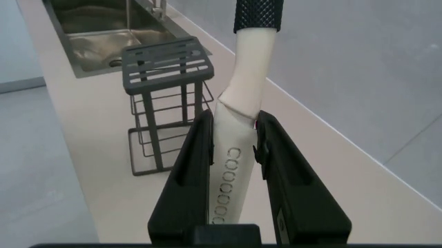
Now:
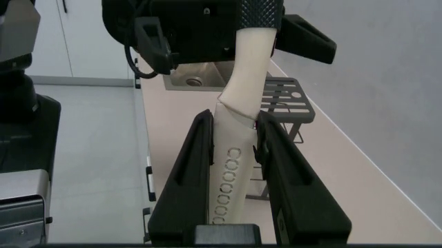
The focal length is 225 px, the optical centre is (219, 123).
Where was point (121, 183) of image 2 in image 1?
[73, 188]
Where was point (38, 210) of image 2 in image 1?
out of view
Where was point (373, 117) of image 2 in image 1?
[291, 59]
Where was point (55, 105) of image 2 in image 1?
out of view
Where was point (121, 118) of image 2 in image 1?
[54, 121]
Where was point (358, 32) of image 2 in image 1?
out of view
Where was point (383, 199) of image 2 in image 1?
[310, 132]
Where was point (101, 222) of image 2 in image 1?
[61, 234]
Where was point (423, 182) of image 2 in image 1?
[338, 108]
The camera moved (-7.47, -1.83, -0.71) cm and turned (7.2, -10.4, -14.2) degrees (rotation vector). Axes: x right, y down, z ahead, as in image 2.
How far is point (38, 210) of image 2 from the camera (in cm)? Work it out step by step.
Same point in image 1: out of view, so can't triangulate
Depth ~ 34.4 cm
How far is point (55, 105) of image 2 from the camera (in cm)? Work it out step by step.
Same point in image 1: out of view, so can't triangulate
Depth ~ 49.5 cm
